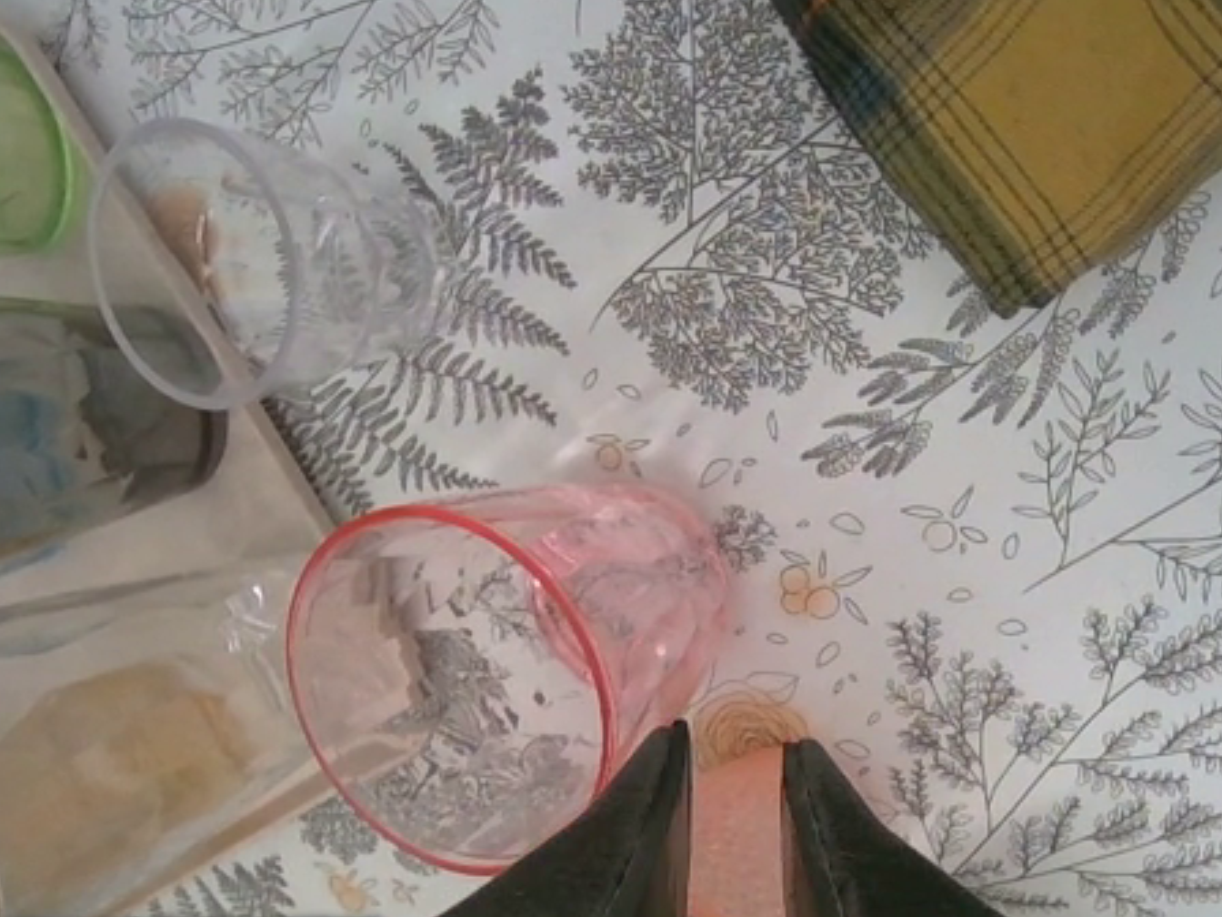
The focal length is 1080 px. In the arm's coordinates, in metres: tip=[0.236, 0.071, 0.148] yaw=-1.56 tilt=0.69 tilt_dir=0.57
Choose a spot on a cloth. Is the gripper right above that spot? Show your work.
Cloth: at (1043, 107)
Where the gripper would land: (961, 548)
Gap right in the picture ~ 0.016 m
Gap up in the picture ~ 0.097 m
Picture right, in the arm's axes = (cos(yaw), sin(yaw)) = (cos(-1.56), sin(-1.56)) = (0.011, -1.000)
Picture up, in the arm's axes = (-sin(yaw), cos(yaw)) = (1.000, 0.011)
Move = gap right * picture right + gap up * picture up = 0.016 * (0.011, -1.000) + 0.097 * (1.000, 0.011) = (0.097, -0.015) m
Target = tip + move = (0.236, 0.071) + (0.097, -0.015) = (0.333, 0.056) m
Length of the move = sqrt(0.097**2 + (-0.015)**2) = 0.098 m
Lined up (within 0.02 m)? 0.098 >= 0.02, so no
